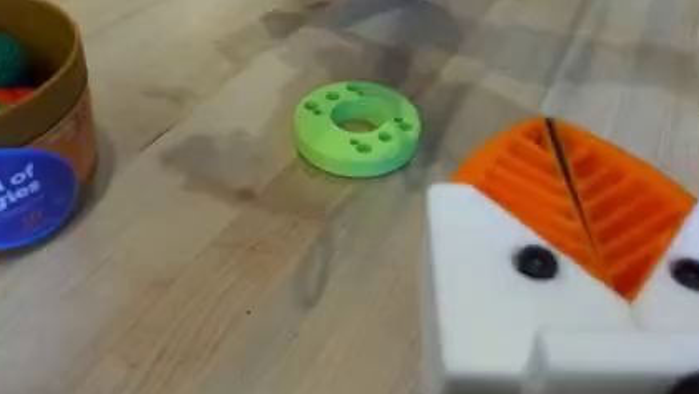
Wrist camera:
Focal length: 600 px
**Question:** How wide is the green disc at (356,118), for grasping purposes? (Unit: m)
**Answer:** Just about 0.086 meters.

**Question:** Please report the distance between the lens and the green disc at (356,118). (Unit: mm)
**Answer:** About 442 millimeters.

